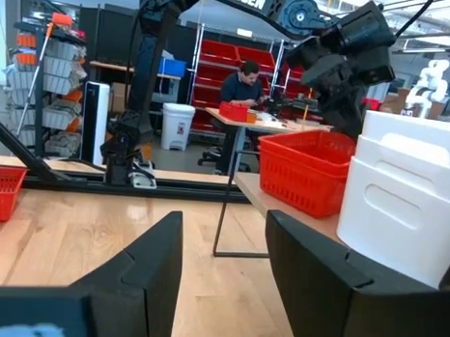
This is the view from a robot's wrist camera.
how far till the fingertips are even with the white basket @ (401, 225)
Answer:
About 10.1cm
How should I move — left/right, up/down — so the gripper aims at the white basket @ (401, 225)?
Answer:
Right by 14.0cm, down by 6.2cm
